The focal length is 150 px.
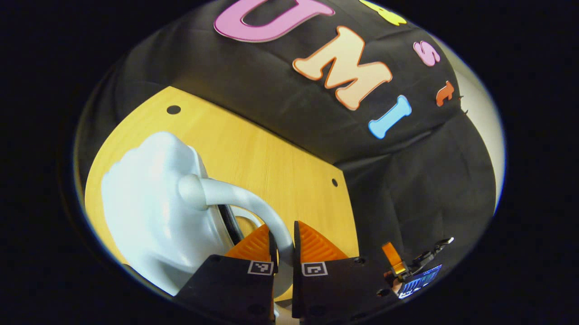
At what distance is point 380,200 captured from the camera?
0.788 metres

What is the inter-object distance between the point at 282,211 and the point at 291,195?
0.292ft

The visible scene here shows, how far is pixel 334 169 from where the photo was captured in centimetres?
90.0

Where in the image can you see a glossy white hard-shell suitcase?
[149, 216]

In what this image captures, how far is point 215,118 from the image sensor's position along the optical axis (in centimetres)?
47.6

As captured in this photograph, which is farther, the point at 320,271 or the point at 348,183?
the point at 348,183

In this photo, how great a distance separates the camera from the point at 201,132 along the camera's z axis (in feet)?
1.332

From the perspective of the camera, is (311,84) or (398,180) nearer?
(311,84)

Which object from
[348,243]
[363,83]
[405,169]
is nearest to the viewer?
[363,83]

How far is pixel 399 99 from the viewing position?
0.457 meters

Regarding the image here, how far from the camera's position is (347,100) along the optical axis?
0.475m

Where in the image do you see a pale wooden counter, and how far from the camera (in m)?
[280,167], 0.575 m

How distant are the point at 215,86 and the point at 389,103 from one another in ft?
2.389

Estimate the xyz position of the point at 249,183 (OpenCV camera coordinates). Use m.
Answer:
(-0.126, 0.065, 0.440)

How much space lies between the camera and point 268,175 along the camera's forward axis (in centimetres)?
51.1

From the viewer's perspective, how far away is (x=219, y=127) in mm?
467

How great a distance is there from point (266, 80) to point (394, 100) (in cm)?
55.8

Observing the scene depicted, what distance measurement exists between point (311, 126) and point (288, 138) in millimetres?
139

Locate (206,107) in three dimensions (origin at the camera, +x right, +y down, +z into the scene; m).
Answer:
(-0.326, -0.261, 0.466)
